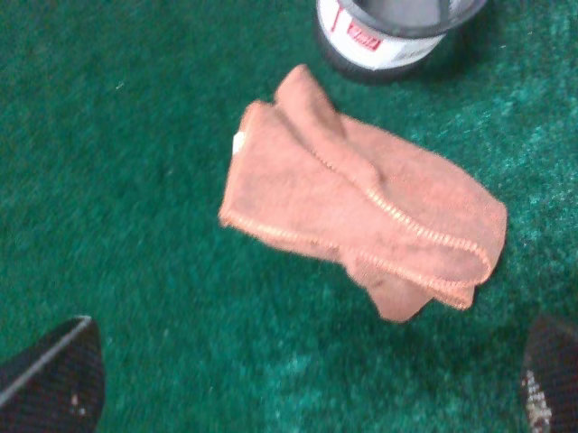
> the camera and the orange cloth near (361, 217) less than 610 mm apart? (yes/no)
yes
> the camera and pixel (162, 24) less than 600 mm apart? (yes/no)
yes
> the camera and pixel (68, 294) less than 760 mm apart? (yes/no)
yes
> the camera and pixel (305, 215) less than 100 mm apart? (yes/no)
no
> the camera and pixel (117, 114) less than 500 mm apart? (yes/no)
yes
